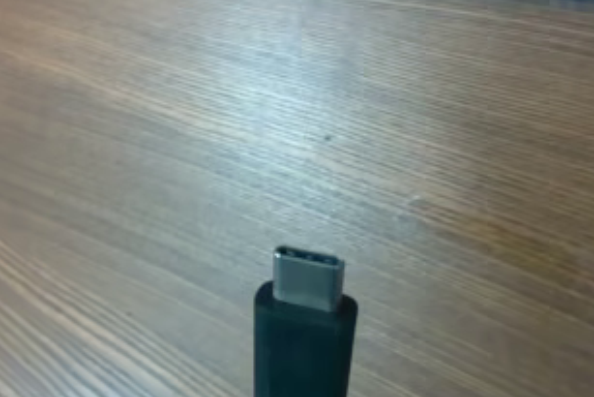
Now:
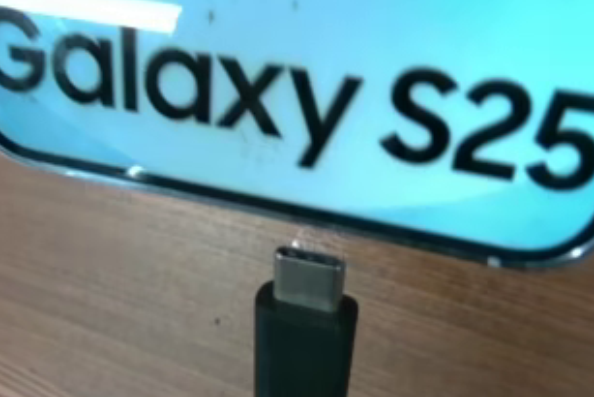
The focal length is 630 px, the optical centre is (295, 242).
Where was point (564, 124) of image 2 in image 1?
moved
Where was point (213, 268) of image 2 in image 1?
[314, 231]
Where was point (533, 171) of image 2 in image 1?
moved
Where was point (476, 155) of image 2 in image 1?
moved
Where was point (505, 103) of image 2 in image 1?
moved
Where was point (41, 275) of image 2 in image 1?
[144, 224]
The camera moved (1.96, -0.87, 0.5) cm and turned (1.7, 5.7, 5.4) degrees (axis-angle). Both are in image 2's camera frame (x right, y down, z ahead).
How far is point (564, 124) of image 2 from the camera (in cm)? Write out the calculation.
In image 1: it moved, so can't triangulate
Estimated depth ≈ 5.5 cm
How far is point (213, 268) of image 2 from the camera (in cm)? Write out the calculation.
In image 1: (314, 231)
Lens distortion: small
With the camera's turn undone = (314, 231) rotated by (-1.7, -5.7, -5.4) degrees = (251, 251)
Parallax in x = 251 - 213 = 38 px
Pixels from centre = 251 - 295 = -44 px
Depth = (focal length · move right - pixels from centre · move ahead) / parallax = (630 · 1.96 - (-44) · 0.5) / 38 = (1234.8 - (-22)) / 38 = 1256.8 / 38 = 33.1 cm
